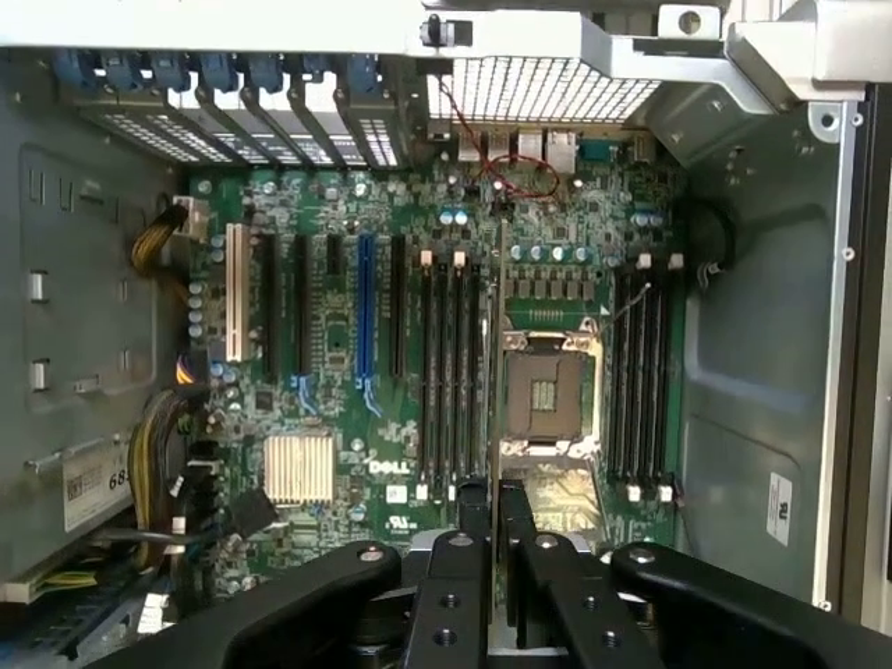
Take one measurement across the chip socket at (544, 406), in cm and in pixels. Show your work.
True span ≈ 5.6 cm
Edges: (544, 441), (546, 355)
Span in the image = √((546 - 544)² + (441 - 355)²) = 86 px
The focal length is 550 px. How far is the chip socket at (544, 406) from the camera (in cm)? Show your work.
Distance from the camera = focal length · true span / span in the image = 550 · 5.6 / 86 = 35.8 cm
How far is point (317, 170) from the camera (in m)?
0.350
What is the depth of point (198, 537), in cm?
28.9
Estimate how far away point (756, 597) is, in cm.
8.8
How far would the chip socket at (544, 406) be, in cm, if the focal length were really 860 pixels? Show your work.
Distance from the camera = focal length · true span / span in the image = 860 · 5.6 / 86 = 56.0 cm
